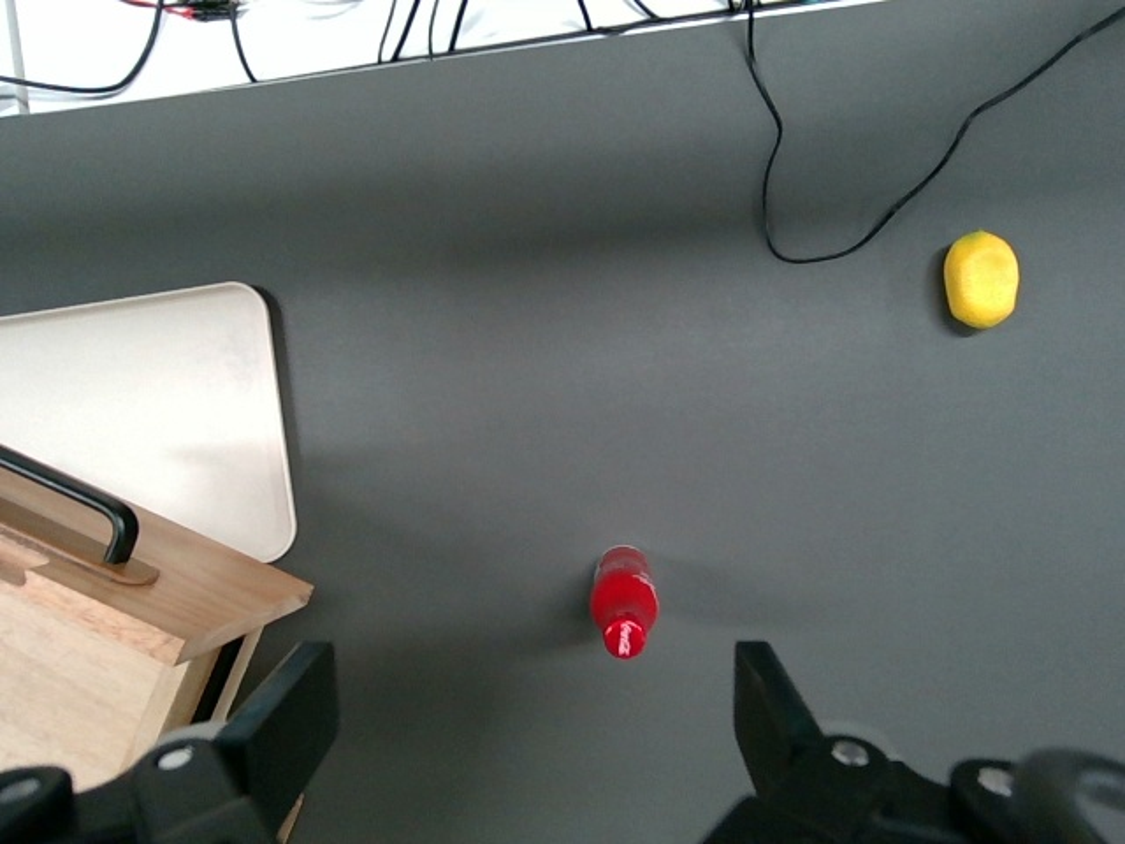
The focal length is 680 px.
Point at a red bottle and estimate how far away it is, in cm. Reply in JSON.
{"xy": [623, 598], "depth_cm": 48.7}
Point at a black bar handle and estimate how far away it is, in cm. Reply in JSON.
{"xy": [127, 528], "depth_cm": 38.1}
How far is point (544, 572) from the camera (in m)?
0.633
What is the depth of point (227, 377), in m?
0.647
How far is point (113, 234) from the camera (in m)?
0.652
